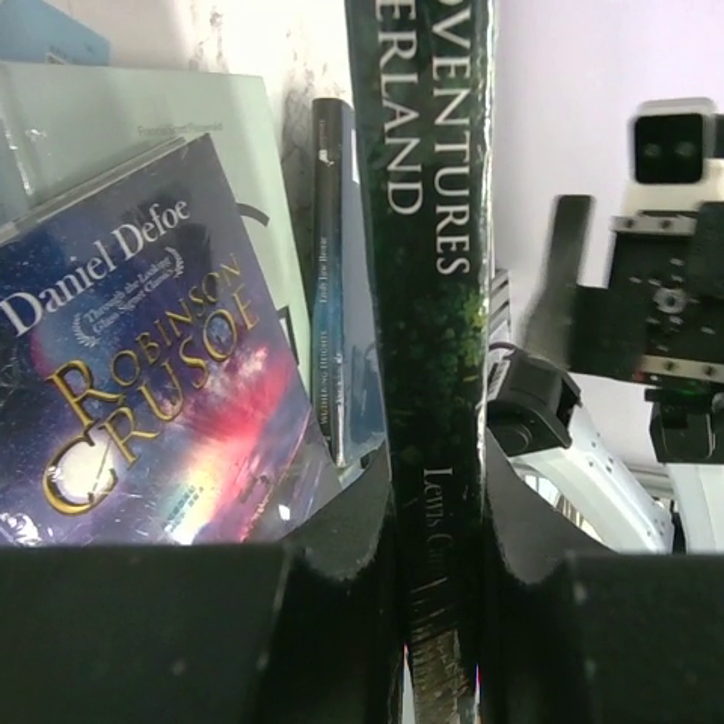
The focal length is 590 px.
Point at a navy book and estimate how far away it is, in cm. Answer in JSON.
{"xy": [346, 385], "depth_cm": 36.4}
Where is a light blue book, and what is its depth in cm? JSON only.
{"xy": [27, 30], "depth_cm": 21.3}
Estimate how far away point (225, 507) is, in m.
0.251
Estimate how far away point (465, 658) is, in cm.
9.1
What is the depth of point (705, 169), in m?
0.327
